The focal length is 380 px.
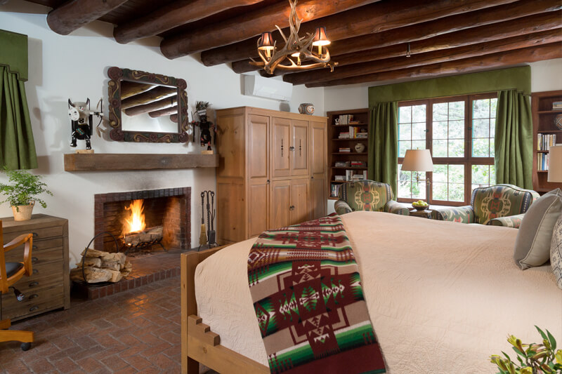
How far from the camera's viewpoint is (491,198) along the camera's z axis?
4355 millimetres

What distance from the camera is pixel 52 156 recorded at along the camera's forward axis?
143 inches

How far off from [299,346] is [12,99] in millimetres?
3265

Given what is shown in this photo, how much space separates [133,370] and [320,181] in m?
4.34

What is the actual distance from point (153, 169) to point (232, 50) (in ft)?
5.58

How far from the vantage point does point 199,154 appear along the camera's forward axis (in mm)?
4730

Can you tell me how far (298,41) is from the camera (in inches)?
104

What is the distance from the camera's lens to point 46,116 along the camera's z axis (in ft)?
11.8

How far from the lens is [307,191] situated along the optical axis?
588cm

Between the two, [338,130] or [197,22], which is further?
[338,130]

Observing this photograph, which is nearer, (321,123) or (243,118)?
(243,118)

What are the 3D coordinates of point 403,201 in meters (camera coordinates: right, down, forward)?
(2.01, 0.23, 6.24)

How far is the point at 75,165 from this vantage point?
361cm

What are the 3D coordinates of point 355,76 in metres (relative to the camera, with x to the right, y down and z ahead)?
(1.16, -1.72, 5.94)

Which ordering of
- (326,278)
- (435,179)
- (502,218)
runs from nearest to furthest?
(326,278) → (502,218) → (435,179)

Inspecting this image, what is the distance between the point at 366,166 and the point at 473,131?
1.72 meters

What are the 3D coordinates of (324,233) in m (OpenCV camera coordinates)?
(0.26, 0.28, 2.28)

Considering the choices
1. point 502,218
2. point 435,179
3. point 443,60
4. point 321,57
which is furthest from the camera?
point 435,179

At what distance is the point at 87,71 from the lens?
12.7 ft

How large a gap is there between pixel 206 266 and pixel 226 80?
3.72 metres

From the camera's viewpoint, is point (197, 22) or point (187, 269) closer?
point (187, 269)

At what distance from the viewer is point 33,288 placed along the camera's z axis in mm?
3051

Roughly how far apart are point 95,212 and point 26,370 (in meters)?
1.92
